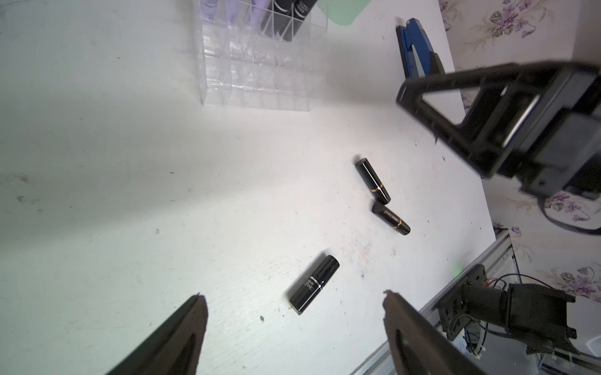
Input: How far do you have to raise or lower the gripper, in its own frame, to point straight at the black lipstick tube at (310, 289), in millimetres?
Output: Down by 131 mm.
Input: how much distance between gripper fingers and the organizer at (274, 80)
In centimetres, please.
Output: Approx. 26.4 cm.
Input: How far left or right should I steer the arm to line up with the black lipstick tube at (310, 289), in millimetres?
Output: Right by 16 mm.
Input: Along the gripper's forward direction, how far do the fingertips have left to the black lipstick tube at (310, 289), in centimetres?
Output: Approx. 11.0 cm.
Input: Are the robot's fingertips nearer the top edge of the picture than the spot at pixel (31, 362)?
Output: Yes.
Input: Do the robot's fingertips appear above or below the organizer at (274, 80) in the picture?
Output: Below.
